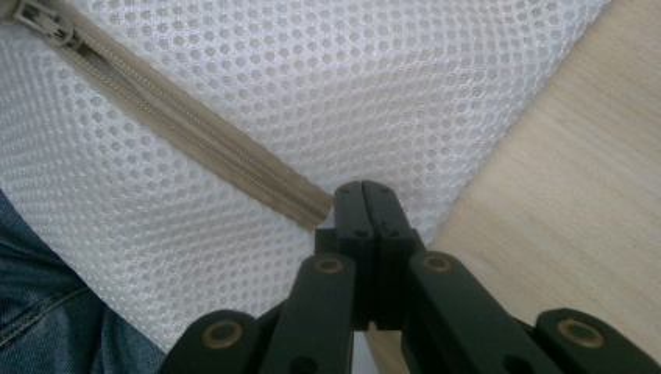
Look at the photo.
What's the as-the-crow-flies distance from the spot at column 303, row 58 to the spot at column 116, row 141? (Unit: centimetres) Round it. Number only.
7

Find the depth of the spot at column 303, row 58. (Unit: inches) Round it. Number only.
4

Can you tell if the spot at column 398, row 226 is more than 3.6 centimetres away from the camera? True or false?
True.

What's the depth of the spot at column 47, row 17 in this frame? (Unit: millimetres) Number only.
110

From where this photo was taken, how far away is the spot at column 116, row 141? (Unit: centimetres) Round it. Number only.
11

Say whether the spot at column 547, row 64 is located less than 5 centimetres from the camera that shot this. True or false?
False.

